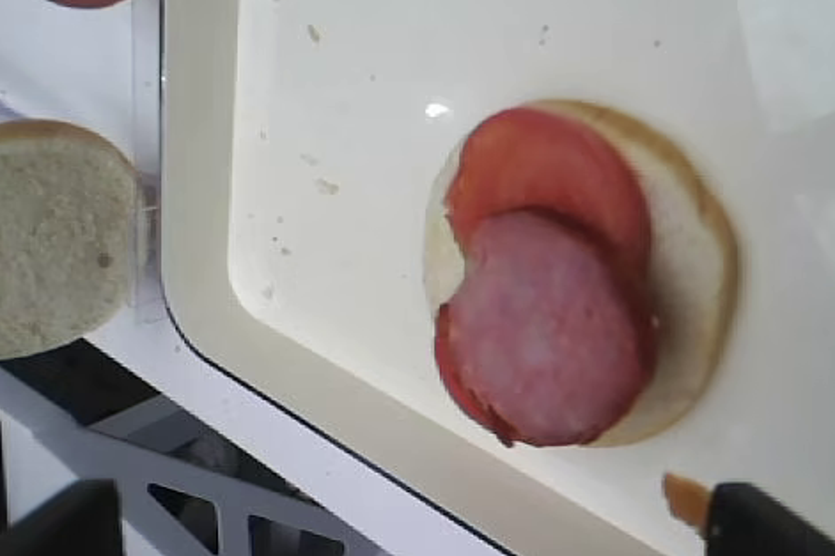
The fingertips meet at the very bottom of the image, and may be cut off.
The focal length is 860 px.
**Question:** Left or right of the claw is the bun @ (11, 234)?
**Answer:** left

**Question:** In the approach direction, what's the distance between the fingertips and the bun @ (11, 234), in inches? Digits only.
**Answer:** 7.7

